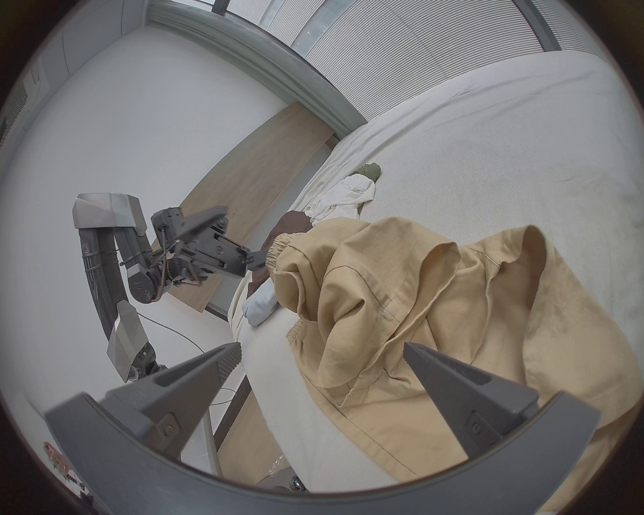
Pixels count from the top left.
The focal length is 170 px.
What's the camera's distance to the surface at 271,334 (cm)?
It's 37.4 cm away.
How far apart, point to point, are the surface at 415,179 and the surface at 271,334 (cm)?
Approximately 45.3 cm.
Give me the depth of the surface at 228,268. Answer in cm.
The depth is 22.2 cm.
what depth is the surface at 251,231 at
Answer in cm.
I'd estimate 87.9 cm.
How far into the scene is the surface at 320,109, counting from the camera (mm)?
I'd say 1012 mm.
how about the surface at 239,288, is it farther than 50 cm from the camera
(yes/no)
Yes
